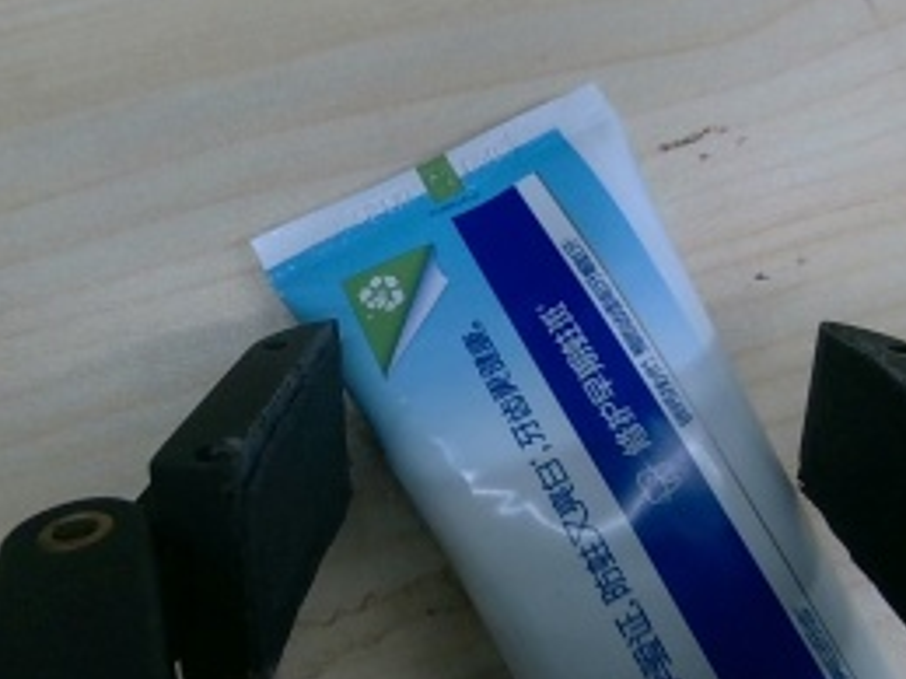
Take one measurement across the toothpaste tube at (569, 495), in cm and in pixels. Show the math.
Actual size ~ 4.4 cm
Edge pixels: (448, 555), (746, 409)
Size in the image = sqrt((746 - 448)**2 + (555 - 409)**2) = 332 px
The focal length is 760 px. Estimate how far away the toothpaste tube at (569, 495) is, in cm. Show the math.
Distance = focal length * actual size / size in the image = 760 * 4.4 / 332 = 10.1 cm
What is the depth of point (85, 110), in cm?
12.3
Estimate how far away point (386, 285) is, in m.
0.106
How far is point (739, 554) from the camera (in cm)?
9.7
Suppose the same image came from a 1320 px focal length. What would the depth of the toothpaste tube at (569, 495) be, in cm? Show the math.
Distance = focal length * actual size / size in the image = 1320 * 4.4 / 332 = 17.5 cm
